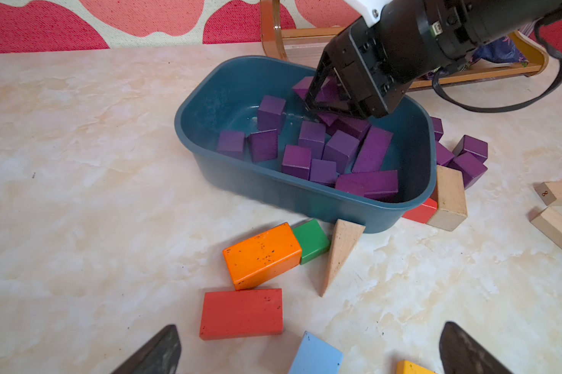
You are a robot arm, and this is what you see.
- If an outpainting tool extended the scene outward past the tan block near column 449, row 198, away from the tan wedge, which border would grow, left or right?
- Right
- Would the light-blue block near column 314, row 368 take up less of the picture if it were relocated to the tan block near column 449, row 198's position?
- Yes
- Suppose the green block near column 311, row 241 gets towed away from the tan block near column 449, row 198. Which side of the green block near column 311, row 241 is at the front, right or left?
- Left
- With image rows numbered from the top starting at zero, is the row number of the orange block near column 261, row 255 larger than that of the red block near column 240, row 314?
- No
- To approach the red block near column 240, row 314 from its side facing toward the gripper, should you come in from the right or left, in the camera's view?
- Right
